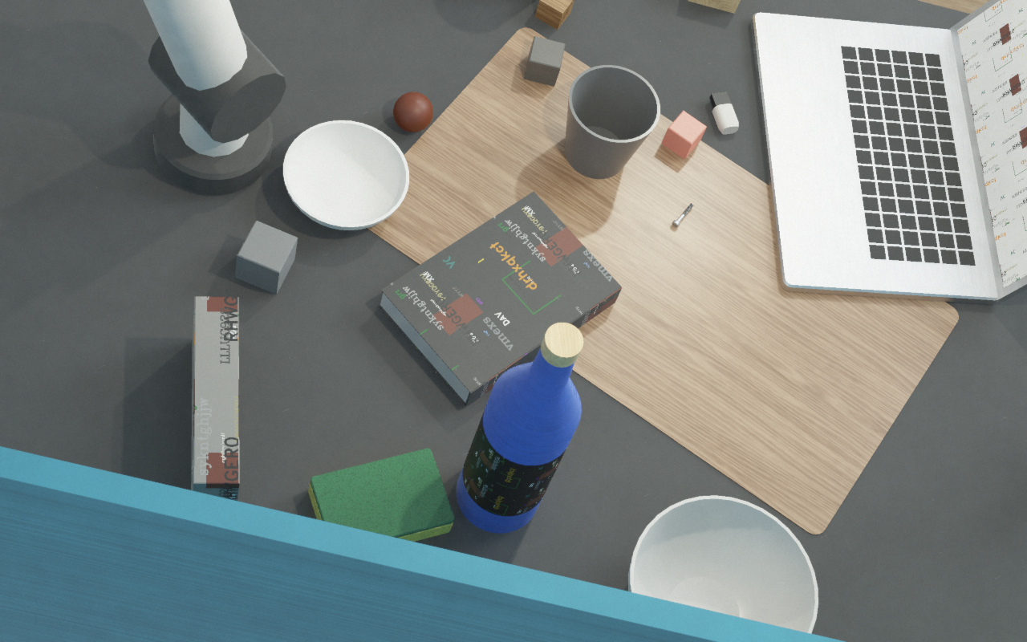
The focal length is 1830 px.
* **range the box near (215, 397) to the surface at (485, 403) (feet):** 1
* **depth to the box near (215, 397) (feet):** 5
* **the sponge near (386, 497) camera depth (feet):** 5
